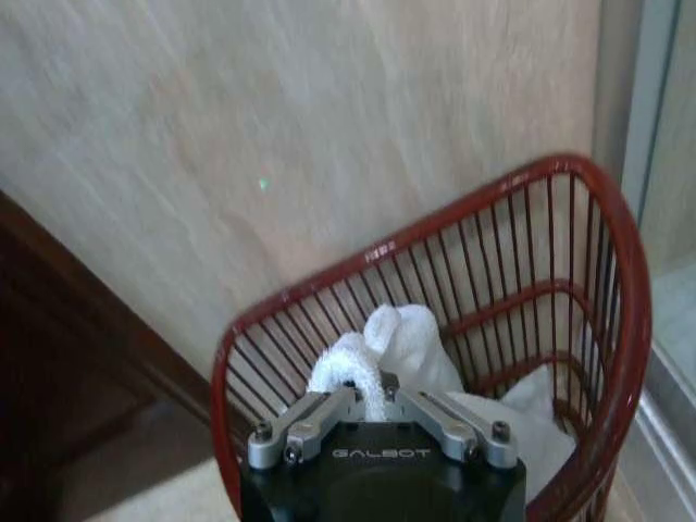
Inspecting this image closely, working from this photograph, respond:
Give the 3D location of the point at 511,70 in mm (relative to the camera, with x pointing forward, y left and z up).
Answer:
(272, -123, 116)

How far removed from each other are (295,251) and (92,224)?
0.18 m

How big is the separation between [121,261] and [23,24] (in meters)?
0.15

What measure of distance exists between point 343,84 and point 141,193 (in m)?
0.19

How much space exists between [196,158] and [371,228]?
159mm

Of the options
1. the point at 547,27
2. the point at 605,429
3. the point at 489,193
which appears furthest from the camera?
the point at 489,193

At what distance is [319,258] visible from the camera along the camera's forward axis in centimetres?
35.1

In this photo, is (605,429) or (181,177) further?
(181,177)

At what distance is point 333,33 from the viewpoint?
0.820ft

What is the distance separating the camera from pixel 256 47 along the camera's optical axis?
9.87 inches

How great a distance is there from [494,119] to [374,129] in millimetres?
100

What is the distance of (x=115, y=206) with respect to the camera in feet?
1.01

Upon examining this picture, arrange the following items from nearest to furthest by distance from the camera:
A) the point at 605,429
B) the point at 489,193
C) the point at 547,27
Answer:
the point at 605,429, the point at 547,27, the point at 489,193

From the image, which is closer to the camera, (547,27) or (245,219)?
(547,27)

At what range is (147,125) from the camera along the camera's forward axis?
27.3 centimetres

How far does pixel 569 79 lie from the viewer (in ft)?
0.91

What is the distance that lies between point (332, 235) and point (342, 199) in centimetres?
3.1

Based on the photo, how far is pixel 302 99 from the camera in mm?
272

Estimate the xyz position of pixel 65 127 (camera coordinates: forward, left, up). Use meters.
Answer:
(0.270, 0.219, 0.082)

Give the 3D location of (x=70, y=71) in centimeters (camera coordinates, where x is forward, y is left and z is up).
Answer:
(24.9, 20.0, 10.6)

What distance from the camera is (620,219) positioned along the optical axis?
252 millimetres

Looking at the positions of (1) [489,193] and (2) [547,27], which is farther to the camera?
(1) [489,193]

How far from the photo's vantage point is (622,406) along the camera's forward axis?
0.21 meters
